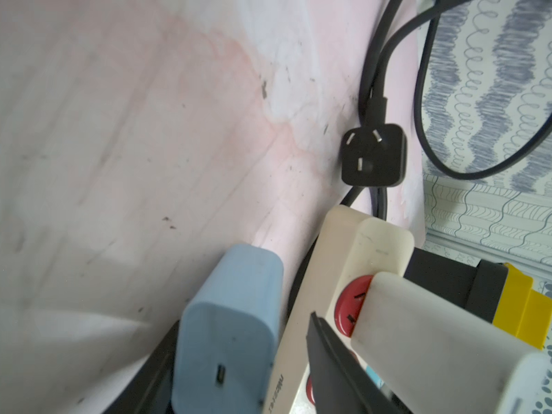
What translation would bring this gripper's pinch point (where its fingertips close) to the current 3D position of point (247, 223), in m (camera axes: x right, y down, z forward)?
(-0.003, -0.042, 0.009)

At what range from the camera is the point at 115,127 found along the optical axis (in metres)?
0.055

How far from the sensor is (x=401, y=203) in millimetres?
349

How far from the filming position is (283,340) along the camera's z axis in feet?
0.480

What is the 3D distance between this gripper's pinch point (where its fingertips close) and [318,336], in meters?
0.027

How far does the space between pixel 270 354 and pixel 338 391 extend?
1.19 inches

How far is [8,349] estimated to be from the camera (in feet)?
0.165

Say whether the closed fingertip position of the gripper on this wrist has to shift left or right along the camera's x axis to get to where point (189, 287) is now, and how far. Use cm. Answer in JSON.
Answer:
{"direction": "left", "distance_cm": 2.4}

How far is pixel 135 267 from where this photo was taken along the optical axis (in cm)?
7.0

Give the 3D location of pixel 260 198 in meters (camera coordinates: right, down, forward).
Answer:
(-0.008, -0.004, 0.107)

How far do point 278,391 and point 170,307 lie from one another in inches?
3.67

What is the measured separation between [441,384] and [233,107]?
12.5cm

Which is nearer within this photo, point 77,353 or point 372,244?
point 77,353

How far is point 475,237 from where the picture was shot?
2.283ft

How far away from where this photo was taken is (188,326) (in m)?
0.063

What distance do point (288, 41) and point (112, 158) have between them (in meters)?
0.080

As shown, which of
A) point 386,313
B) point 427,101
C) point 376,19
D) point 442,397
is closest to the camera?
point 442,397

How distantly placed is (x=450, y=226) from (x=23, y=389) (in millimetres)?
844

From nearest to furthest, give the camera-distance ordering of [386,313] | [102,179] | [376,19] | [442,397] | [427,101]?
1. [102,179]
2. [442,397]
3. [386,313]
4. [376,19]
5. [427,101]

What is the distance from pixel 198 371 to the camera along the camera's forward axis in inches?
2.55

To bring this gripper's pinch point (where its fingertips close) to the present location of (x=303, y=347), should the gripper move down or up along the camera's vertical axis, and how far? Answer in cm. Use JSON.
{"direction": "down", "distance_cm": 2.5}

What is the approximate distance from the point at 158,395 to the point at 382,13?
0.211m

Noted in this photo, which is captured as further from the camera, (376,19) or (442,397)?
(376,19)

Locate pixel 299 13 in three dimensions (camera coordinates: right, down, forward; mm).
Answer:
(9, -74, 96)

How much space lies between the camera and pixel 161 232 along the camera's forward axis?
73 mm

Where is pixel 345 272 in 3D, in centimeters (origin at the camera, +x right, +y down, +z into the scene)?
(3.6, 3.2, 12.8)

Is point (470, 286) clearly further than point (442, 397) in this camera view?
Yes
